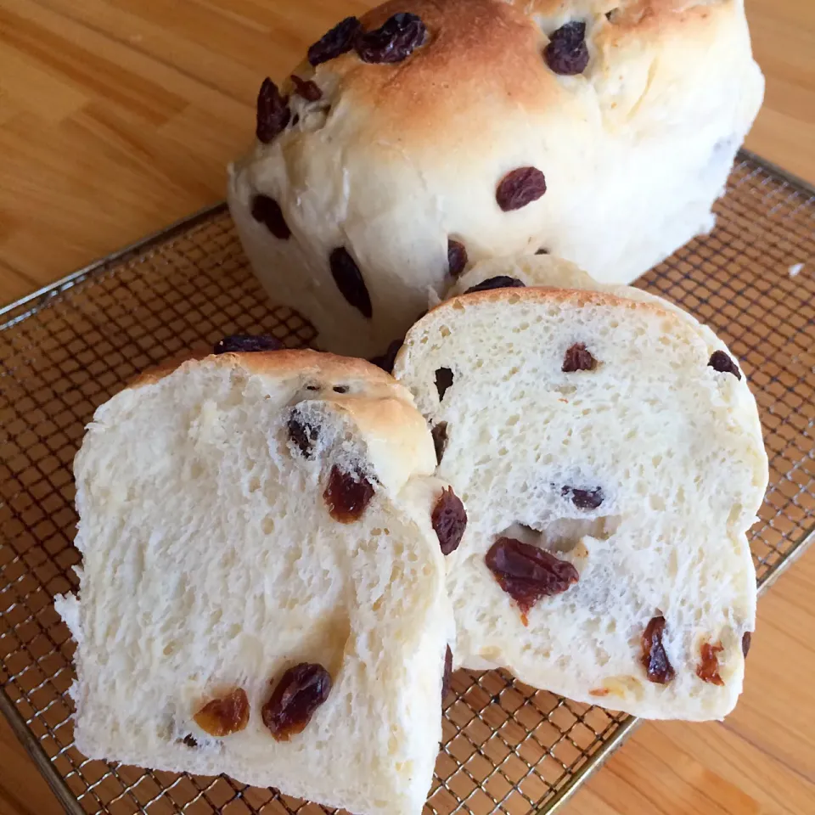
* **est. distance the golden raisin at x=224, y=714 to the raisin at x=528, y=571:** 7.3 centimeters
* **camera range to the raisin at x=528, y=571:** 28.9 centimeters
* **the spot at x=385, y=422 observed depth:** 26.7 centimeters
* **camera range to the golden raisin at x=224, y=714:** 27.2 centimeters
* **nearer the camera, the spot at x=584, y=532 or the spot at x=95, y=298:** the spot at x=584, y=532
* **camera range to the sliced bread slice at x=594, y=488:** 29.1 centimeters
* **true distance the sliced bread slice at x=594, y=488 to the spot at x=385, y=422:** 5.5 centimeters
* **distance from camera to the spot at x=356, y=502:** 26.6 centimeters
